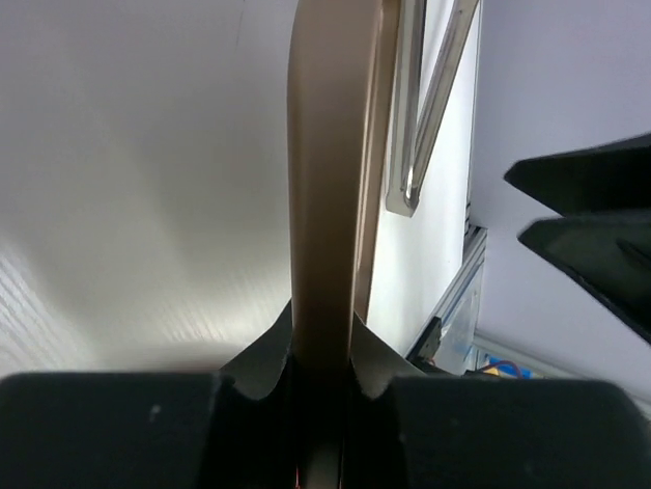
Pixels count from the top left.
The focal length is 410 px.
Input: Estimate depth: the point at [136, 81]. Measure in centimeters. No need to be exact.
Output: Depth: 17 cm.
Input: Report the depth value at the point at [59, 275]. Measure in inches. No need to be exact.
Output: Estimated at 6 in.
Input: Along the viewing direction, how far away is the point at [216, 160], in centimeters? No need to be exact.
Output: Depth: 21 cm.
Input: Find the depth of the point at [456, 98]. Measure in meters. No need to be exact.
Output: That's 0.45 m.
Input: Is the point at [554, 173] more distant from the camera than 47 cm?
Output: No.
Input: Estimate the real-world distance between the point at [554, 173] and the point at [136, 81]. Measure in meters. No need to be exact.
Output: ~0.20 m
